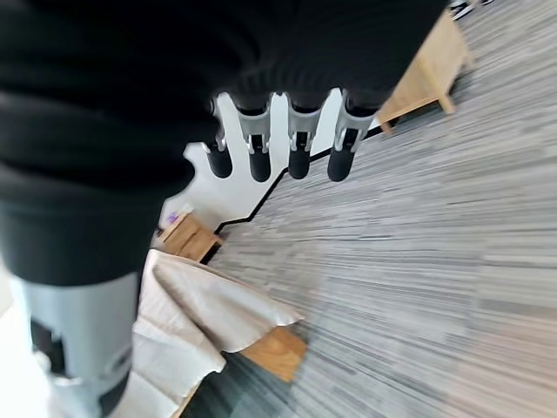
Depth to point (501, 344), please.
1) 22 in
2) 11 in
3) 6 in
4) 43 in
1

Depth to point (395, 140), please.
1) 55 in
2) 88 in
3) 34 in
1

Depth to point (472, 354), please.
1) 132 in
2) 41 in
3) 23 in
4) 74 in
3

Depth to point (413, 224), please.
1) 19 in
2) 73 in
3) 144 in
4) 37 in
4

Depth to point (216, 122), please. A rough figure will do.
3 in

